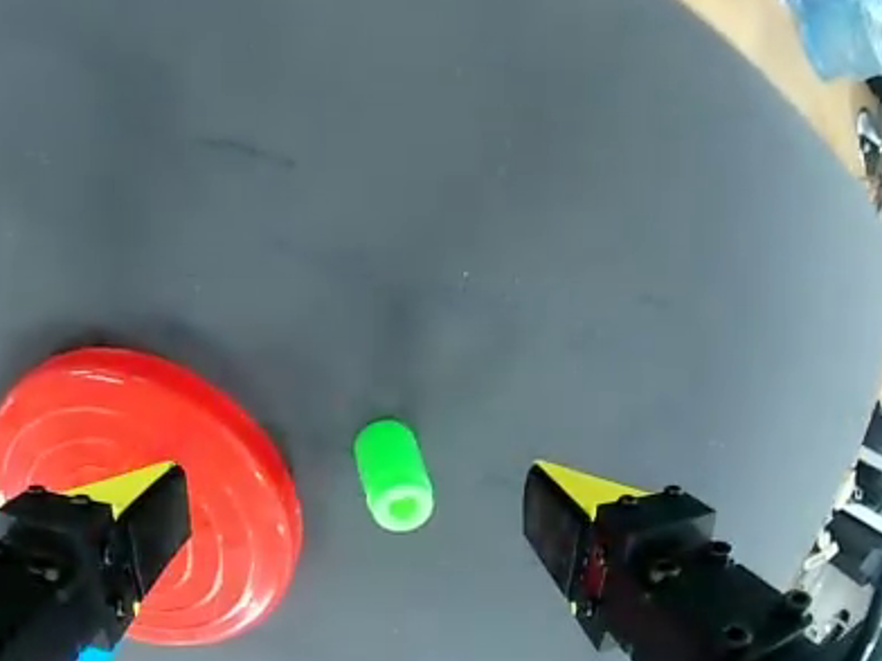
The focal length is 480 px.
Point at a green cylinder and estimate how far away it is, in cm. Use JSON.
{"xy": [385, 448], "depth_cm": 18.8}
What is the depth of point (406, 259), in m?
0.200
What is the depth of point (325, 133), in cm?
18.8
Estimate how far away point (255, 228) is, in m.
0.192
